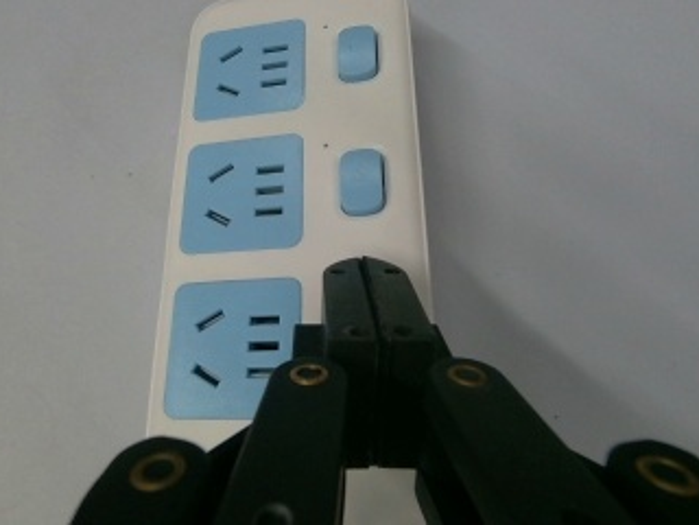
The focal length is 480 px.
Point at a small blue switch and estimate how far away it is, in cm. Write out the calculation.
Position in the image: (361, 160)
Opposite edges: (342, 183), (383, 181)
Span in the image = √((383 - 342)² + (183 - 181)²) = 41 px
Real span ≈ 1.1 cm
Distance from the camera = focal length × real span / span in the image = 480 × 1.1 / 41 = 12.9 cm
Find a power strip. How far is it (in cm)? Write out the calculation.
Position in the image: (298, 187)
Opposite edges: (171, 212), (424, 235)
Span in the image = √((424 - 171)² + (235 - 212)²) = 254 px
Real span ≈ 6.9 cm
Distance from the camera = focal length × real span / span in the image = 480 × 6.9 / 254 = 13.0 cm
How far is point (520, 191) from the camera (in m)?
0.143
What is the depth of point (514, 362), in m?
0.128
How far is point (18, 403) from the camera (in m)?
0.157
